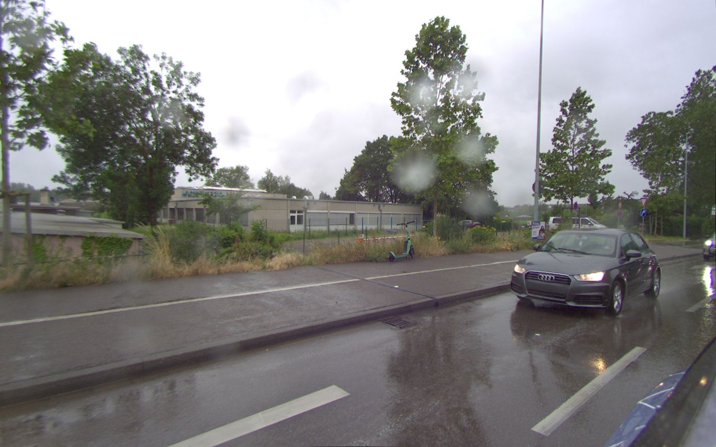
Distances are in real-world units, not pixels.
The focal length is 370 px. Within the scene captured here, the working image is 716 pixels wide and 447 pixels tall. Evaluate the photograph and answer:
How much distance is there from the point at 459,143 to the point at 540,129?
7344 mm

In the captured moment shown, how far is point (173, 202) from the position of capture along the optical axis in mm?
63475

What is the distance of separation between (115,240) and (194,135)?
58.7ft

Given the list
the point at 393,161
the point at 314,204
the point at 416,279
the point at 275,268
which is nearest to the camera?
the point at 416,279

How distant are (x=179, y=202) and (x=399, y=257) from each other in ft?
190

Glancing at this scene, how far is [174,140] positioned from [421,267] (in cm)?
2980

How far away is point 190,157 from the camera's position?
34.8m

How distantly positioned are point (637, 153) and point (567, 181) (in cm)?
3394

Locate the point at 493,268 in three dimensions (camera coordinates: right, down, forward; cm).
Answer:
(395, 134, 1041)

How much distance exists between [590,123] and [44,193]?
6303 cm

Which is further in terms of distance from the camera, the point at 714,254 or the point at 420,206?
the point at 420,206

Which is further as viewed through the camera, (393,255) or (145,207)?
(145,207)

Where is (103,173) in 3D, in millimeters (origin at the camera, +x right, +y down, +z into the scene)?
(-17013, -3015, 25274)

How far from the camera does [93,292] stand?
6.07m

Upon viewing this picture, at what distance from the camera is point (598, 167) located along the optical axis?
65.9 ft

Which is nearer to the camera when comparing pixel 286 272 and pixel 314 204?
pixel 286 272

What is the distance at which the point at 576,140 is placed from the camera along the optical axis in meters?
21.9

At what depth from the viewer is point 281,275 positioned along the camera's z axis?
319 inches

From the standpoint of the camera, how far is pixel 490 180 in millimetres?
62086

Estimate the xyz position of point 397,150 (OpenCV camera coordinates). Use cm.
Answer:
(166, -247, 1388)

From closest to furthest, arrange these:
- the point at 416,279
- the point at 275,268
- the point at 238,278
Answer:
the point at 238,278 → the point at 416,279 → the point at 275,268

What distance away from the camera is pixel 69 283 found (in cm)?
642

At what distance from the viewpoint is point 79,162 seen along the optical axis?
84.5ft
